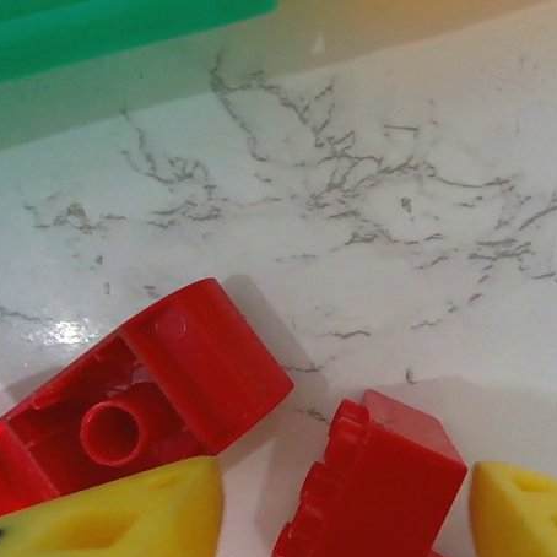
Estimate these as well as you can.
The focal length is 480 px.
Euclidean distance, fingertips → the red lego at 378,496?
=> About 8 mm
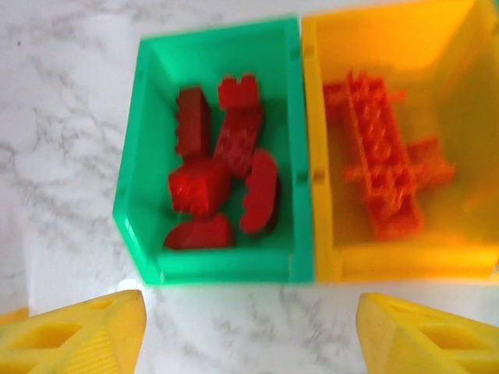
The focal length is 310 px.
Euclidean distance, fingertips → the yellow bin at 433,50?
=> About 239 mm
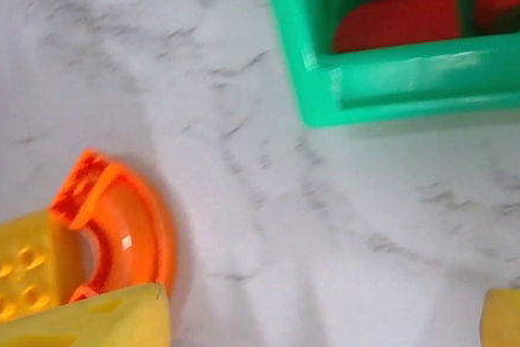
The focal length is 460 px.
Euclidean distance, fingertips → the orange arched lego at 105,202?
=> About 143 mm
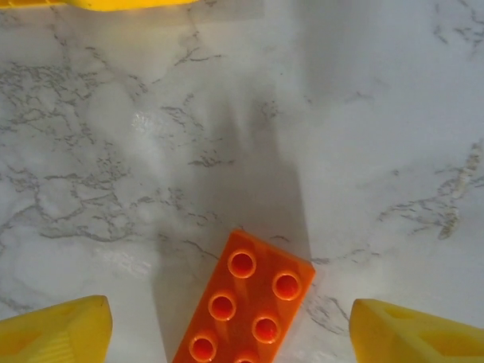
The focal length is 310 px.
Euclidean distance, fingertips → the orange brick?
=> About 14 mm
